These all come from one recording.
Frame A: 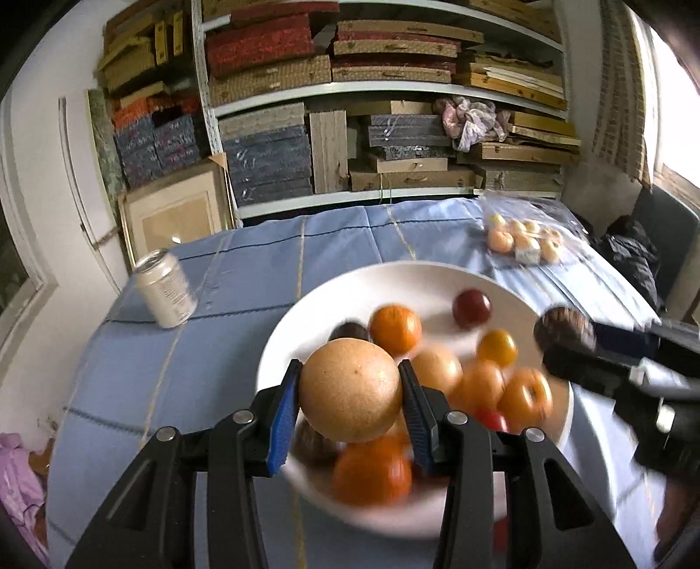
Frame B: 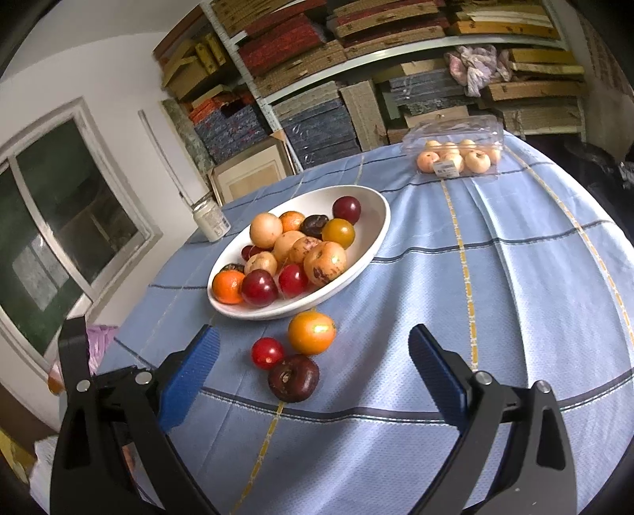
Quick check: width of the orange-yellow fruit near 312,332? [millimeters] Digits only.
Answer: 39
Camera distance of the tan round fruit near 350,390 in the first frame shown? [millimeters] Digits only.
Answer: 93
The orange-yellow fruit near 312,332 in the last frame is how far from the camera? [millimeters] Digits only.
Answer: 183
